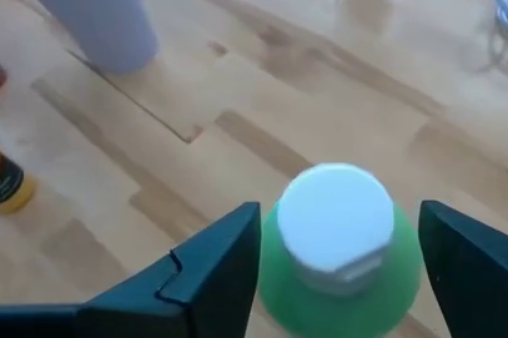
How far left or right should I steer the arm to line up with the green bottle at (338, 248), in millimetres? Number only. Use signs: + is right.
=> -4
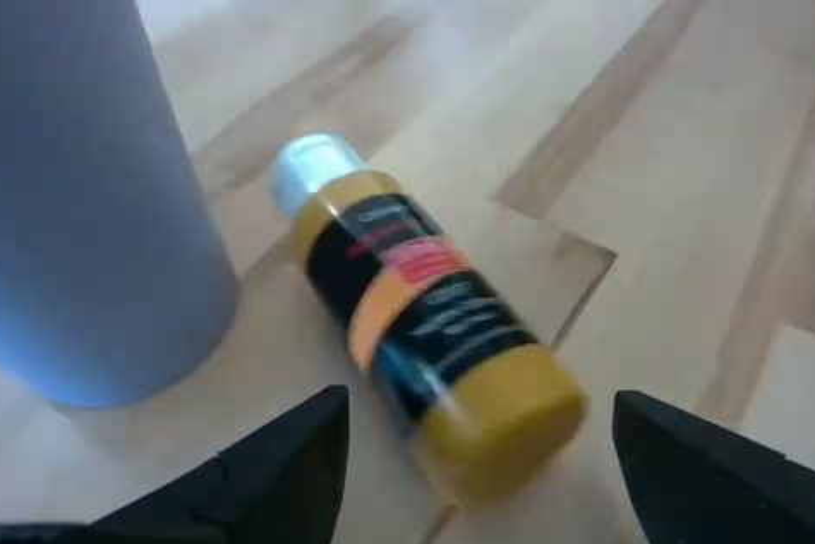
How far left or right should I steer the arm to line up with the grey cup, in millimetres? Number only. Positive means right.
=> -72
